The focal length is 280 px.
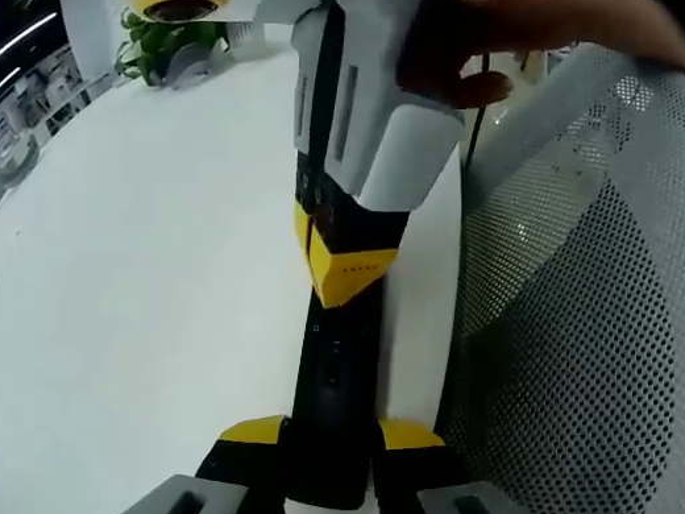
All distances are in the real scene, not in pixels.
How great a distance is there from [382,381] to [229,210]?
0.526 ft

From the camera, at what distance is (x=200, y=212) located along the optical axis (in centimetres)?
19.8

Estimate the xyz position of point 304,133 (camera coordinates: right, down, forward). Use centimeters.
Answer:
(-1.5, -5.1, 10.5)

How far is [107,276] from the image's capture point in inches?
6.42

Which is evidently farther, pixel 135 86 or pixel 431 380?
pixel 135 86

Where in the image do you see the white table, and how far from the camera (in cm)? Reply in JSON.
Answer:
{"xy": [135, 284], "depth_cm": 16.0}

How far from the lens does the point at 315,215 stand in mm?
104

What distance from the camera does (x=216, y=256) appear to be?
0.174m

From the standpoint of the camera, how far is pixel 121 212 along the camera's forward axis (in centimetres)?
20.3

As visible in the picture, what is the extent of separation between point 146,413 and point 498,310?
220mm

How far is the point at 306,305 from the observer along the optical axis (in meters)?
0.155

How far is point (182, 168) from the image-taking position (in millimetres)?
235

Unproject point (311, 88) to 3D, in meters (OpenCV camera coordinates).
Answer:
(-0.011, -0.065, 0.092)

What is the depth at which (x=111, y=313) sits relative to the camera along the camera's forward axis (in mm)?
146

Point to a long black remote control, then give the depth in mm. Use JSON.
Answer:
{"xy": [339, 376], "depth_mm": 120}

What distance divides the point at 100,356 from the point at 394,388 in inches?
7.59

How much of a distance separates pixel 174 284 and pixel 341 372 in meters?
0.124

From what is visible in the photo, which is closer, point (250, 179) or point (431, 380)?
point (431, 380)

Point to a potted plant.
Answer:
(166, 44)

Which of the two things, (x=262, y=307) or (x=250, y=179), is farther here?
(x=250, y=179)
